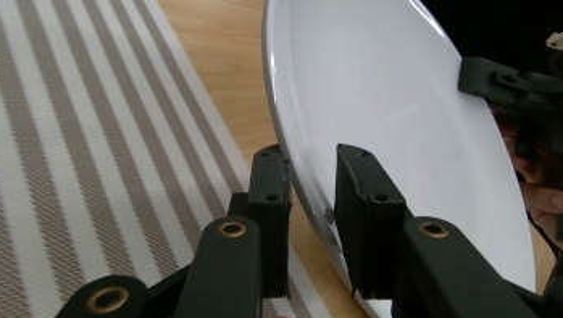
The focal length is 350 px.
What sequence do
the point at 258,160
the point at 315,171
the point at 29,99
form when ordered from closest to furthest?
the point at 258,160, the point at 315,171, the point at 29,99

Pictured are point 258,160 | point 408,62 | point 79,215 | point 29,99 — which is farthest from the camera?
point 408,62

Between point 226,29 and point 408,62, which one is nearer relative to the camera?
point 408,62

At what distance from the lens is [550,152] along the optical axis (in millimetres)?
241

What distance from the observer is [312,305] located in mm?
229

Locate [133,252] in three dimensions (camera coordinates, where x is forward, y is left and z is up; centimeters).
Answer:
(18.4, 7.8, -4.9)

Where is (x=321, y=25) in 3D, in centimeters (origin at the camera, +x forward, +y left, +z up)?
(18.8, -2.2, 7.2)

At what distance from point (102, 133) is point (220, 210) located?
0.087 meters

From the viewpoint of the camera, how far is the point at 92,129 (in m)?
0.211

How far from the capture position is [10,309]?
5.62 inches

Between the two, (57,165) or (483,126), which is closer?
(57,165)

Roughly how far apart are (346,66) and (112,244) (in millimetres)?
156

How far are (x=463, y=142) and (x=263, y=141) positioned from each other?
0.152 m

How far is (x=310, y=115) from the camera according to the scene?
0.162 m

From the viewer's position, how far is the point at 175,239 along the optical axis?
20.1 cm

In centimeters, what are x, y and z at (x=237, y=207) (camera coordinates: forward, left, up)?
(8.4, 1.0, -1.2)

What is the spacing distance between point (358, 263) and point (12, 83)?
0.719 ft

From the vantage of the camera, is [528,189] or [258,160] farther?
[528,189]

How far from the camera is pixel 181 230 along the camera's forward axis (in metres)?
0.207

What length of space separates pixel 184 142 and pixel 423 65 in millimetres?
175

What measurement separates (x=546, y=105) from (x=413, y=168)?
12.0 centimetres

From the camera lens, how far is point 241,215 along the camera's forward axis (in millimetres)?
82

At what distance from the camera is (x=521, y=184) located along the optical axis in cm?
27.5
